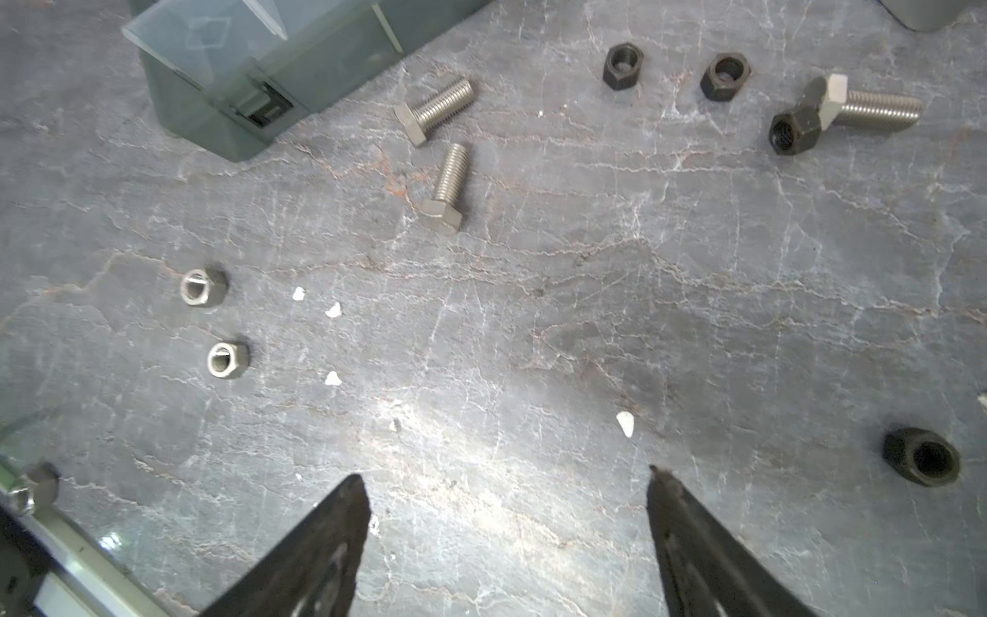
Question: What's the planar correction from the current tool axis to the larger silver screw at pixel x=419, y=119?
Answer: In the wrist camera view, aligning the jaws with the larger silver screw at pixel x=419, y=119 takes a move of 5.1 cm to the left and 8.2 cm up.

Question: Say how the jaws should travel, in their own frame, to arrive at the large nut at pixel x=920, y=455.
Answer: In the end effector's own frame, reaching the large nut at pixel x=920, y=455 takes a move of 19.1 cm to the right, 4.5 cm down and 4.8 cm forward.

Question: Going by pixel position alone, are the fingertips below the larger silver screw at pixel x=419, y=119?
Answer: Yes.

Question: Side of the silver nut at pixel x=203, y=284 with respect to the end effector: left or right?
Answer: To line up with the silver nut at pixel x=203, y=284, the gripper must shift left.

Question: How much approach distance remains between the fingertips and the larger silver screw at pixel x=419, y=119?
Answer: Along where the gripper points, the separation between its tips and the larger silver screw at pixel x=419, y=119 is 18.1 cm.

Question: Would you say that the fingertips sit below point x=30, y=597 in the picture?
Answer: No.

